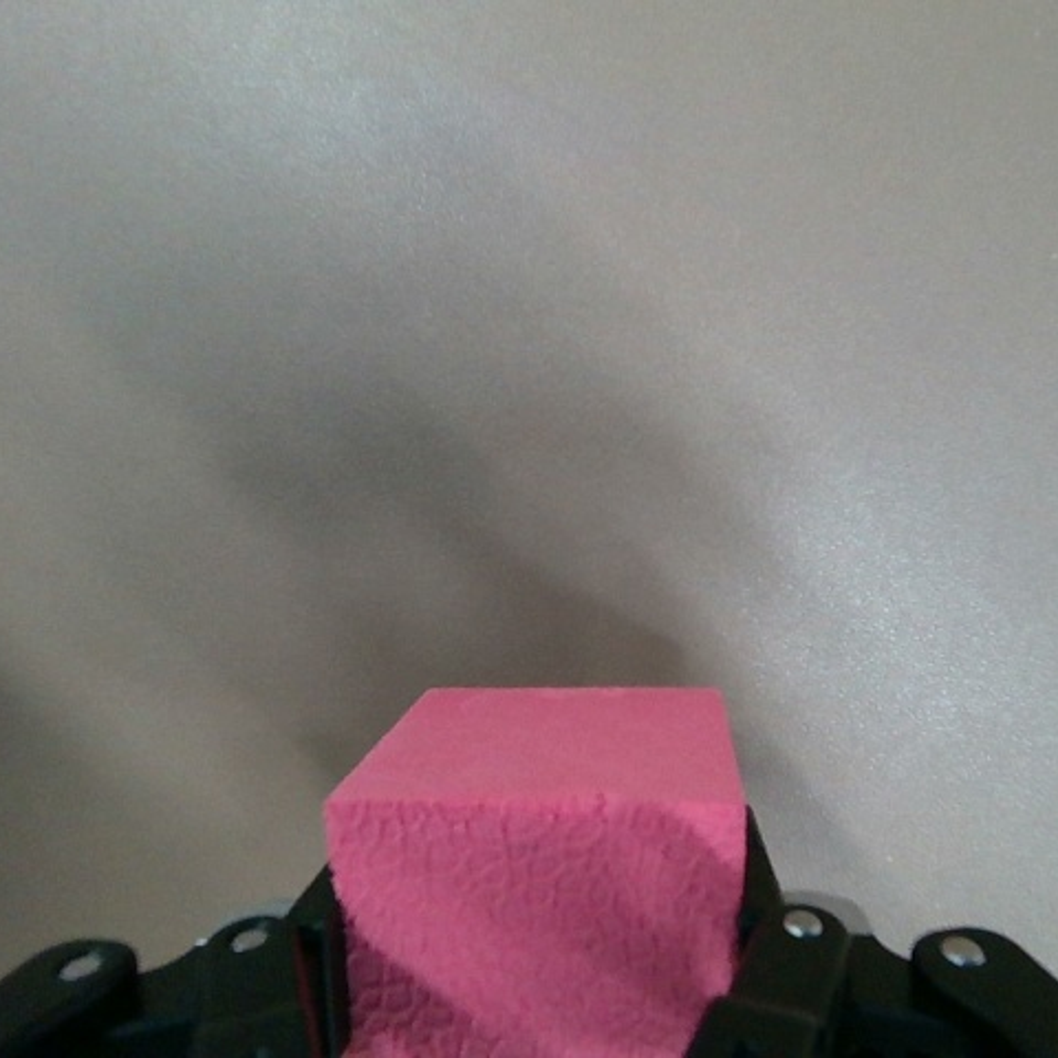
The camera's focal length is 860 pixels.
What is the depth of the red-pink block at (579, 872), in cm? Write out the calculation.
Actual size ≈ 5.7 cm
Opposite edges: (333, 872), (741, 872)
Size in pixels = 741 − 333 = 408 px
Distance from the camera = focal length × actual size ÷ size in pixels = 860 × 5.7 ÷ 408 = 12.0 cm
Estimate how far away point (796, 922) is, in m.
0.113
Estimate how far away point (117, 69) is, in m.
0.206
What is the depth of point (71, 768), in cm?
21.3
